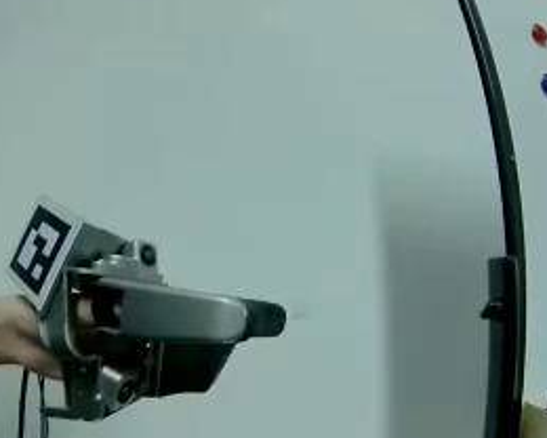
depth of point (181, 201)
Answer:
Its depth is about 0.750 m.
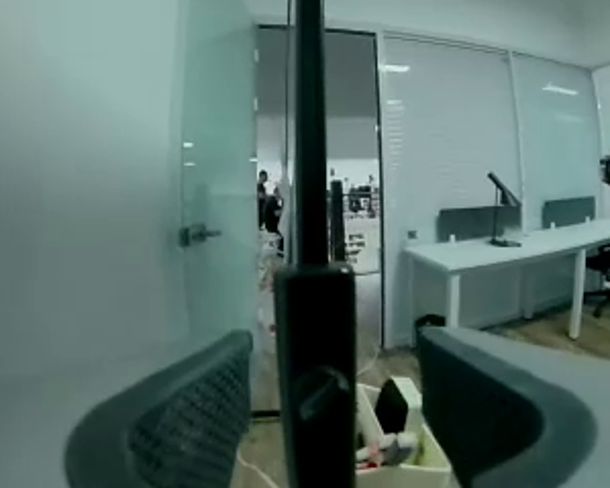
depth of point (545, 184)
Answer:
Its depth is about 2.017 m.
